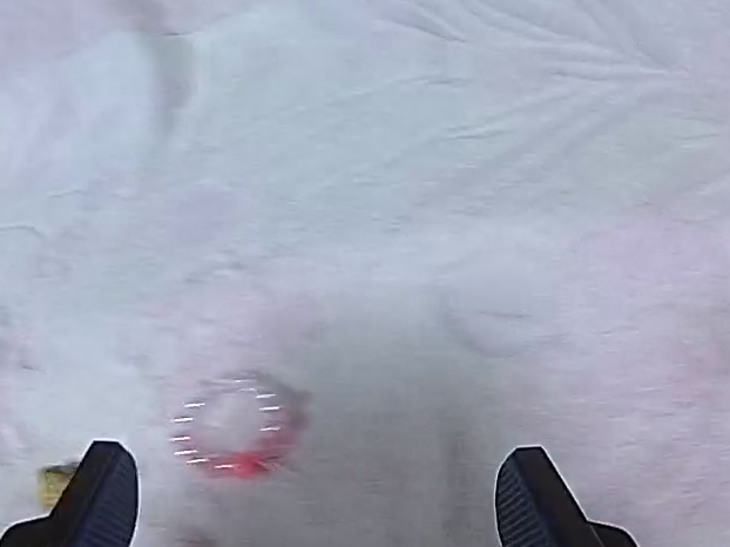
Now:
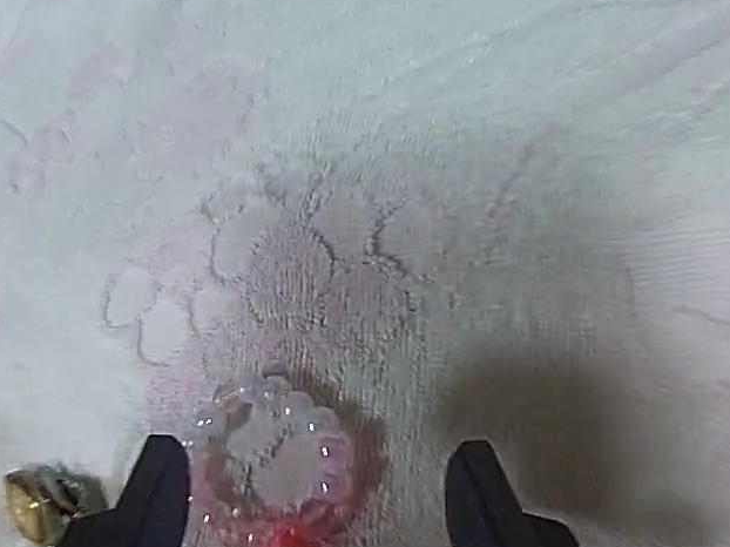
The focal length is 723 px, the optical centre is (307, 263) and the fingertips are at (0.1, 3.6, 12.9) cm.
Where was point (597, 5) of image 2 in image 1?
[444, 139]
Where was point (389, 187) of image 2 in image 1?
[310, 257]
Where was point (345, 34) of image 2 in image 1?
[286, 164]
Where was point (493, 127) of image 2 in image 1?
[373, 219]
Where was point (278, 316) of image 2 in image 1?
[243, 338]
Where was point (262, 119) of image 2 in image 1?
[231, 221]
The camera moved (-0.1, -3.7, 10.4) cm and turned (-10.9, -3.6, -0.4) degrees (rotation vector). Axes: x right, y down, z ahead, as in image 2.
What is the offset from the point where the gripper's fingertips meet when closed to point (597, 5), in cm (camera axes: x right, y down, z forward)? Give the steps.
In image 1: (444, 139)
Lens distortion: too large to triangulate
Depth ≈ 17.2 cm
Right of the camera ≈ 7.7 cm
Down from the camera ≈ -6.9 cm
From the fingertips = (right, down, depth) - fingertips = (7.7, -6.9, 17.2) - (0.1, 3.6, 12.9) = (7.6, -10.5, 4.3) cm
Between the fingers? no
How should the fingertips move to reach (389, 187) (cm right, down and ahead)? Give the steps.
In image 1: (310, 257)
Lens distortion: small
With the camera's turn undone = (310, 257) rotated by (10.9, 3.6, 0.4) degrees = (357, 118)
Shift in y = 118 - 187 = -69 px
Pixels from centre = 118 - 263 = -145 px
Depth = (focal length * move down - pixels from centre * move ahead) / shift = (723 * (-3.7) - (-145) * 10.4) / (-69) = (-2675.1 - (-1508)) / (-69) = -1167.1 / (-69) = 16.9 cm
Right of the camera = (x - centre x) * depth / focal length = (389 - 307) * 16.9 / 723 = 1.9 cm
Down from the camera = (y - centre y) * depth / focal length = (187 - 263) * 16.9 / 723 = -1.8 cm
From the fingertips = (right, down, depth) - fingertips = (1.9, -1.8, 16.9) - (0.1, 3.6, 12.9) = (1.8, -5.4, 4.0) cm
Between the fingers? no
